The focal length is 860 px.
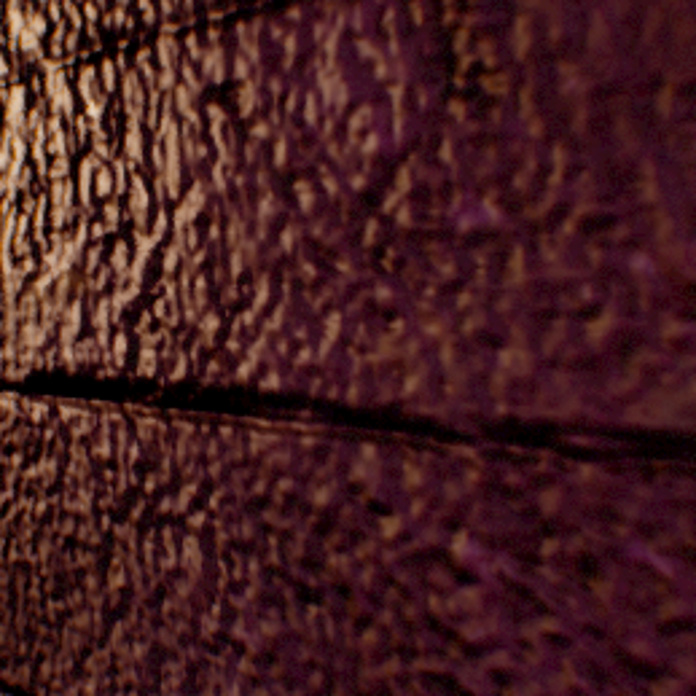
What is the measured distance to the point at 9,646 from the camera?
1106 mm

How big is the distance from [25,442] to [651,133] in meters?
0.79

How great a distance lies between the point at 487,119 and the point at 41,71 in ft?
1.81

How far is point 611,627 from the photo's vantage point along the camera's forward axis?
26.1 inches

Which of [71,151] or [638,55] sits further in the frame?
[71,151]

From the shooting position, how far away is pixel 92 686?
3.32 ft

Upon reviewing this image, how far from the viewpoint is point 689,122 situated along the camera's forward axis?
590mm

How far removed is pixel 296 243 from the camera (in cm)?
77

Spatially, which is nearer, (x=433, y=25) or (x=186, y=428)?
(x=433, y=25)

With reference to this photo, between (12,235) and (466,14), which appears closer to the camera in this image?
(466,14)

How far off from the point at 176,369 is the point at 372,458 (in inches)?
9.5

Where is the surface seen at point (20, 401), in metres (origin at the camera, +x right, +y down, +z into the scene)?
(-0.42, 0.07, 1.03)

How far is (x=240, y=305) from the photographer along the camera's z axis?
81 cm

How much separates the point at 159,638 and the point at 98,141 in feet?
1.80

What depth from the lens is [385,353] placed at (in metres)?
0.73

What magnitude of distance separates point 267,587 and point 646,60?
0.56 m

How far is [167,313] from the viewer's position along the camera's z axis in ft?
2.85

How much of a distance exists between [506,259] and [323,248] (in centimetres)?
16

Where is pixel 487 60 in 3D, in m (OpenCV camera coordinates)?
(0.10, -0.21, 0.66)

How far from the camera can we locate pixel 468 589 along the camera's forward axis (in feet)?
2.36

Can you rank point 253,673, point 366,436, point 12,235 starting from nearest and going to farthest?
1. point 366,436
2. point 253,673
3. point 12,235

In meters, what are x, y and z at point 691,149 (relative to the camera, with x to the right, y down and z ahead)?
(0.21, -0.13, 0.59)

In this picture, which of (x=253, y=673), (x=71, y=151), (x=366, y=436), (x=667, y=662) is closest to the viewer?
(x=667, y=662)
